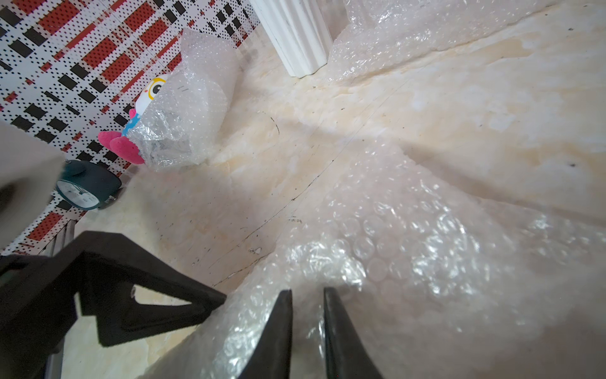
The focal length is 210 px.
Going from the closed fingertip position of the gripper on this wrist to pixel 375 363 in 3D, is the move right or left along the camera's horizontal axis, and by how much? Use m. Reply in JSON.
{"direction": "right", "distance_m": 0.032}

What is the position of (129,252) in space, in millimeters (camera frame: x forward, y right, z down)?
(124, -103, 36)

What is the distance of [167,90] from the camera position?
0.297 m

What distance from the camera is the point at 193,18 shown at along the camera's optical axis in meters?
0.549

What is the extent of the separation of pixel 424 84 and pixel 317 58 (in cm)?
16.1

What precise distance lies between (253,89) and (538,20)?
36.7cm

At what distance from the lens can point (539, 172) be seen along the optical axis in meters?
0.128

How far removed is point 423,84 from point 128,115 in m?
0.632

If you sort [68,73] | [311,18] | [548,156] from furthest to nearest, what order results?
[68,73] > [311,18] > [548,156]

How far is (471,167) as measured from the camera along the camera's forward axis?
148 mm

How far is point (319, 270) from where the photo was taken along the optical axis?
4.56 inches

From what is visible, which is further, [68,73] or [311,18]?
[68,73]

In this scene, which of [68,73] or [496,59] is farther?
[68,73]

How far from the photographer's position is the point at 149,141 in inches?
11.66

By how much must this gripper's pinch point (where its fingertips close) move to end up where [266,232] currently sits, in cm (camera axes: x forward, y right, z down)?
(11.4, -3.9, -0.9)

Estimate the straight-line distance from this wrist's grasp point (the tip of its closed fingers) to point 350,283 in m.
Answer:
0.026

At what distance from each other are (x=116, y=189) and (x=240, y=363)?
1.595 ft

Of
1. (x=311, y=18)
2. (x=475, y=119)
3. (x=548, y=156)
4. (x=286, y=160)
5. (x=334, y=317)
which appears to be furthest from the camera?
(x=311, y=18)

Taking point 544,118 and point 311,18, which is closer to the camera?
point 544,118

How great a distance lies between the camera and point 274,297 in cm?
12.1

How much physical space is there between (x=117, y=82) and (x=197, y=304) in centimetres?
58.2

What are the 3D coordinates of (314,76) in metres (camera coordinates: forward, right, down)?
(0.314, 0.014, -0.151)

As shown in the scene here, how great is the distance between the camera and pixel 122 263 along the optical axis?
0.118 meters

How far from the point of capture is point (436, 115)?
0.182 metres

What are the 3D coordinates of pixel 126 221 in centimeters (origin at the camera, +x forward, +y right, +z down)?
(37.5, -31.8, 5.9)

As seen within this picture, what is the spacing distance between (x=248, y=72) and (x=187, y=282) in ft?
1.435

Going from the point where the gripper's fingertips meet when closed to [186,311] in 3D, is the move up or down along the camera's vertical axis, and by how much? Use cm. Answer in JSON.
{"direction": "down", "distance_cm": 2.6}
